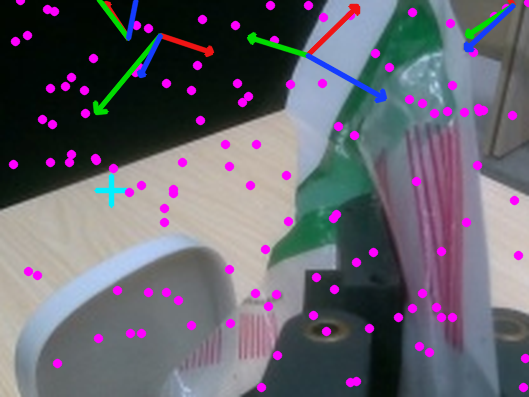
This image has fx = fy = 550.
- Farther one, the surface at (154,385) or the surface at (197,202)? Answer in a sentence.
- Given the surface at (154,385) and the surface at (197,202), the farther one from the lens is the surface at (197,202).
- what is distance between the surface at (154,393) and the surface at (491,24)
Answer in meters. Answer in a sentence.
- The straight-line distance between the surface at (154,393) and the surface at (491,24) is 1.66m.
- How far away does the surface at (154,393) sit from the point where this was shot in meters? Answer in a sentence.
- Relative to the camera, the surface at (154,393) sits at a depth of 0.21m.
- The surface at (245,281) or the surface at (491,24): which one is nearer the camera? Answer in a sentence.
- Of the surface at (245,281) and the surface at (491,24), nearest the camera position is the surface at (245,281).
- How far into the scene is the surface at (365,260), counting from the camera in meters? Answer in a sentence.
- The camera is separated from the surface at (365,260) by 0.09m.
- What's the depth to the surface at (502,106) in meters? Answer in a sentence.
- The scene depth at the surface at (502,106) is 1.63m.
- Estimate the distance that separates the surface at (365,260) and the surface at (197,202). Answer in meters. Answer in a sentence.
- The surface at (197,202) lies at a distance from the surface at (365,260) of about 0.45m.
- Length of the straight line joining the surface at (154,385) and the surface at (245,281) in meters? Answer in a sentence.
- The surface at (245,281) lies at a distance from the surface at (154,385) of about 0.23m.
